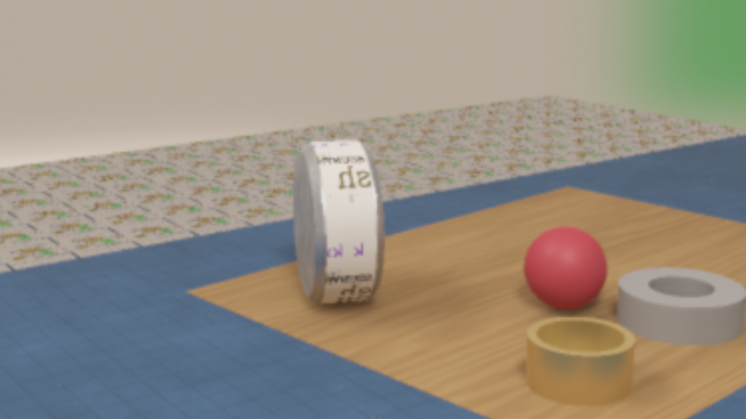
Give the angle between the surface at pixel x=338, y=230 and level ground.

80°

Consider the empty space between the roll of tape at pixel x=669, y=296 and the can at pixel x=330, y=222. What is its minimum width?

119 mm

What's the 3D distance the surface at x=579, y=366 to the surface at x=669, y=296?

102 mm

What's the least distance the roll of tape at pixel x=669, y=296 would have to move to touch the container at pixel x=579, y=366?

45 mm

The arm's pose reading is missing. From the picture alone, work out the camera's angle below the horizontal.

15°

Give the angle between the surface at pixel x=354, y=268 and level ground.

71°

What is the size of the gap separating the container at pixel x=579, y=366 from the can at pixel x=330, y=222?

93 mm

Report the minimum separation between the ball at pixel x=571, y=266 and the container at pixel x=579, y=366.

54 mm

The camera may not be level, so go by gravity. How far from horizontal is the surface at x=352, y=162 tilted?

30°

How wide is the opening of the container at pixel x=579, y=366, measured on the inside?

38 mm

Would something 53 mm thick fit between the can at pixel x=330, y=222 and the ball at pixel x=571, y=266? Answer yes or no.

Yes

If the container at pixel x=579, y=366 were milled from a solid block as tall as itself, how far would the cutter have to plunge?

19 mm

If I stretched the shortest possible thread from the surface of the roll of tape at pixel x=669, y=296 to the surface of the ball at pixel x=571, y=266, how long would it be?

7 mm

